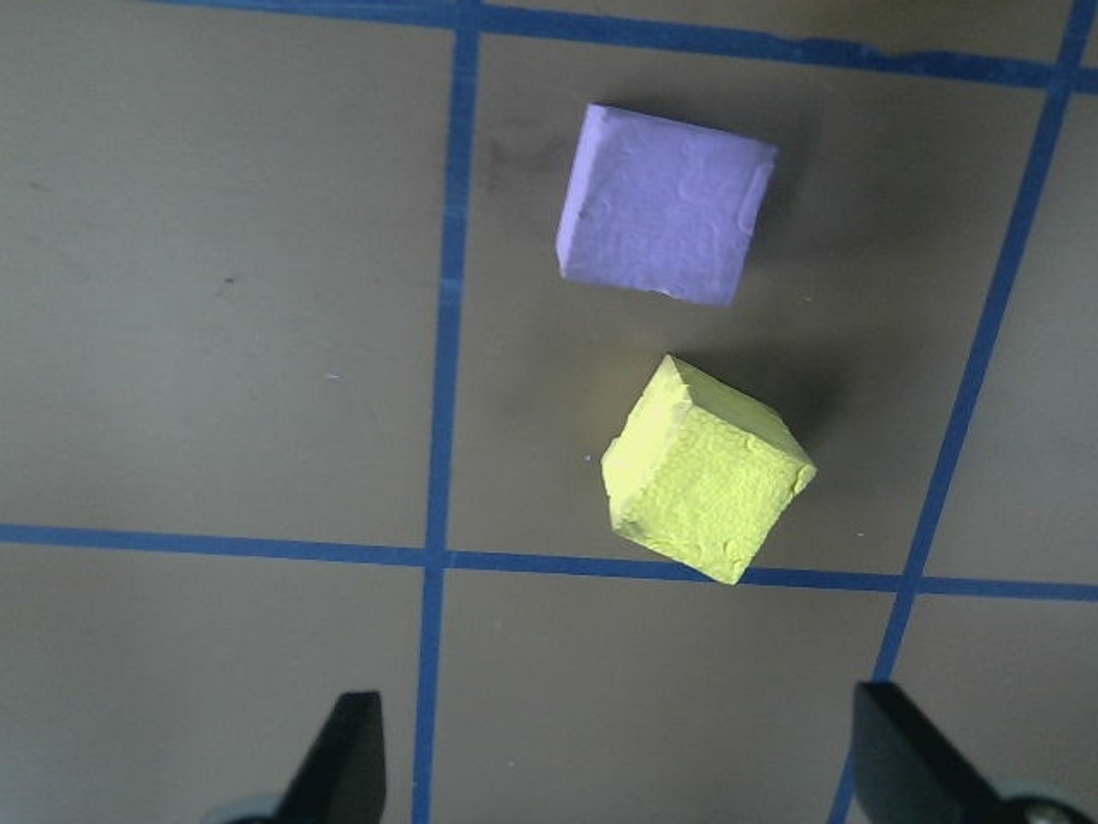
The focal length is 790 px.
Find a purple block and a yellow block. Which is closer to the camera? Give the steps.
Purple block: at (664, 203), depth ~ 27.5 cm
Yellow block: at (707, 471), depth ~ 30.5 cm
Compare the depths: 27.5 < 30.5
Answer: purple block
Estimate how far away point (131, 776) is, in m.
0.441
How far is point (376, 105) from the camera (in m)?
0.317
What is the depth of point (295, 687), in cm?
42.2
